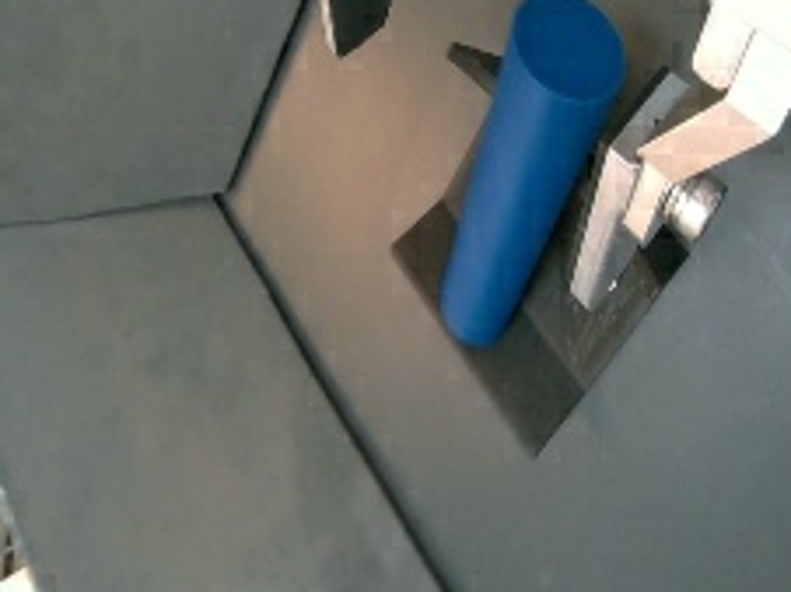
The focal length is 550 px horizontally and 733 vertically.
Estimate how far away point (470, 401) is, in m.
0.344
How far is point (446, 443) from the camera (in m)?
0.356
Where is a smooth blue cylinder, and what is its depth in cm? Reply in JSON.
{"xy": [565, 61], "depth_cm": 18.0}
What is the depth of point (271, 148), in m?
0.421
